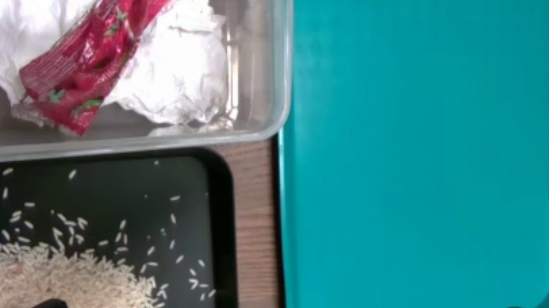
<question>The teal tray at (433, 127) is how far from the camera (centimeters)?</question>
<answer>37.8 centimeters</answer>
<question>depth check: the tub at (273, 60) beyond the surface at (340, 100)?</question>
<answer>no</answer>
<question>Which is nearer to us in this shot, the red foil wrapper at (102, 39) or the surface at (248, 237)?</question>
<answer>the red foil wrapper at (102, 39)</answer>
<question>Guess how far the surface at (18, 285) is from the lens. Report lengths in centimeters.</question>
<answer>28.9 centimeters</answer>
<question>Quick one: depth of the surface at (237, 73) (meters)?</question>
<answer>0.318 meters</answer>
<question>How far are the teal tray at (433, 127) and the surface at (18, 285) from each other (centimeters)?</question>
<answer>33.8 centimeters</answer>
